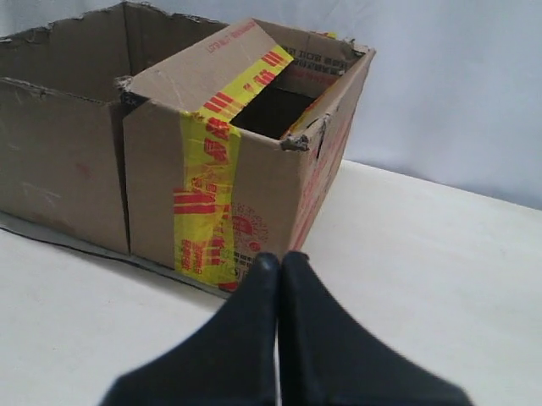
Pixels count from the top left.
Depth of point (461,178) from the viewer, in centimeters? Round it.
69 centimeters

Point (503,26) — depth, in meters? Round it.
0.56 meters

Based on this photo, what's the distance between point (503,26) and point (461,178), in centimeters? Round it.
24 centimeters

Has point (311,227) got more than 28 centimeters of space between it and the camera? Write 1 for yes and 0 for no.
1

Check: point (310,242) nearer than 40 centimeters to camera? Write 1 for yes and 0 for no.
0

